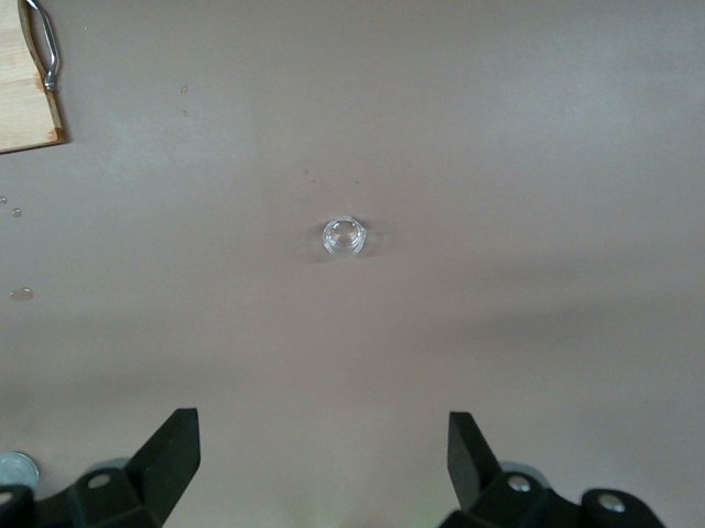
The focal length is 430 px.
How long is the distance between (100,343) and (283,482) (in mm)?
331

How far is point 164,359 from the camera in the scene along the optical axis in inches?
23.41

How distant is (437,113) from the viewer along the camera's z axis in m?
0.534

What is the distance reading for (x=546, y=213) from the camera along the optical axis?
55.9cm

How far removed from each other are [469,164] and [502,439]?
39.8 centimetres

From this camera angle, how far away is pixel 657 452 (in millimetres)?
626

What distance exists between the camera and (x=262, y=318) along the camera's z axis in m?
0.584

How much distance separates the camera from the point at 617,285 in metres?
0.577

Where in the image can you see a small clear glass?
[343, 238]

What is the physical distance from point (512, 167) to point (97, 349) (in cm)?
61.5

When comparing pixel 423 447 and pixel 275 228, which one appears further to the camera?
pixel 423 447

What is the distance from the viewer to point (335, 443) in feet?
2.038

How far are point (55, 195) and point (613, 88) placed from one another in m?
0.725

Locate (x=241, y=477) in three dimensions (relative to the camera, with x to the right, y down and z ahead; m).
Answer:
(-0.170, 0.317, 0.632)

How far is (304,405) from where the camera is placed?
23.99 inches

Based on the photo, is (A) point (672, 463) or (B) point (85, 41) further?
(A) point (672, 463)

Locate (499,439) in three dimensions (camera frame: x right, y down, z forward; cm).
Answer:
(21.1, 25.5, 62.1)

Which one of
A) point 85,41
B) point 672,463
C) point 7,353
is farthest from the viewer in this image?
point 672,463
